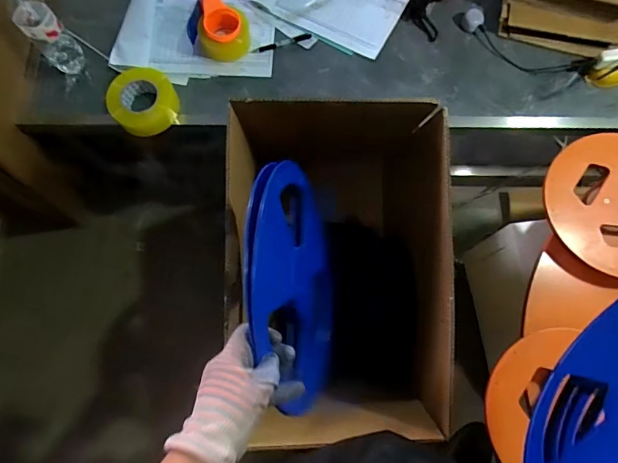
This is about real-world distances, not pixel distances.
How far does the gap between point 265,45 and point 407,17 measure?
0.332 m

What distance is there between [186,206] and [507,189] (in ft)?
3.159

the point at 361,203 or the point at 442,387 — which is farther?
the point at 361,203

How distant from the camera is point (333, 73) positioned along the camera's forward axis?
0.950 metres

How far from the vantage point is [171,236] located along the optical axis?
50.94 inches

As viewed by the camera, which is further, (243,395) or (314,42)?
(314,42)

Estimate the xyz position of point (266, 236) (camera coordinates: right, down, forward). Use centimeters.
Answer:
(-4.6, 0.5, 46.0)

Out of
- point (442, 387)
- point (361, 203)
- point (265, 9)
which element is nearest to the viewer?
point (442, 387)

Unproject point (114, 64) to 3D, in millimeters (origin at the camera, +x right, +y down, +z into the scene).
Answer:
(-426, -367, 939)

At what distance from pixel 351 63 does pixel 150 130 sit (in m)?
0.465

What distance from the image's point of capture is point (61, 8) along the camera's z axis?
1016 millimetres

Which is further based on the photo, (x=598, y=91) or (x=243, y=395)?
(x=598, y=91)

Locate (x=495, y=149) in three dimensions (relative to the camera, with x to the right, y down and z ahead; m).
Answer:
(0.567, -0.249, 1.304)

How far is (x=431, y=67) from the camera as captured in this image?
95.6 cm

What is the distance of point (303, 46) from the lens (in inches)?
38.32

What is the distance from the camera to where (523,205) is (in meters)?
1.263

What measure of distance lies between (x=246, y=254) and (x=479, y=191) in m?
1.093

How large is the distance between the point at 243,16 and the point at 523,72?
0.620 metres

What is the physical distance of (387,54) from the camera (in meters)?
0.968

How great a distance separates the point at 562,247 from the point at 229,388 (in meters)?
0.657

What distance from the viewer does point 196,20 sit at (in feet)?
3.048

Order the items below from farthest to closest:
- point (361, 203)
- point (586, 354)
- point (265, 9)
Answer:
point (361, 203) → point (265, 9) → point (586, 354)

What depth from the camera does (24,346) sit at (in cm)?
128.5
